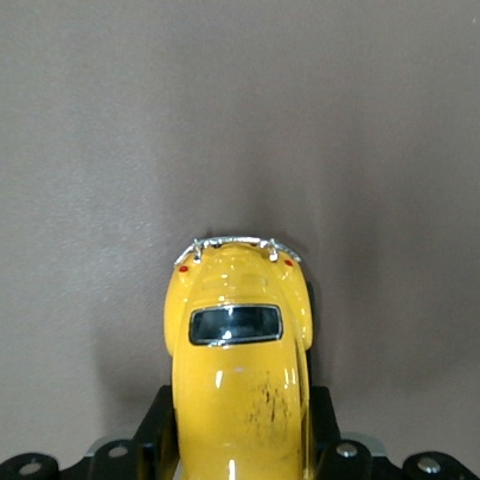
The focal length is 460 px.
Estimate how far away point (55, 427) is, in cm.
15.6
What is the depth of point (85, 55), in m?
0.148
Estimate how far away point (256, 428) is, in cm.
12.3
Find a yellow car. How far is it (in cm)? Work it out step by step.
Location: (238, 332)
Opposite edges: (172, 376), (307, 376)
Apparent span = 307 − 172 = 135 px
Physical span ≈ 3.9 cm
Depth = focal length × physical span ÷ apparent span = 460 × 3.9 ÷ 135 = 13.3 cm
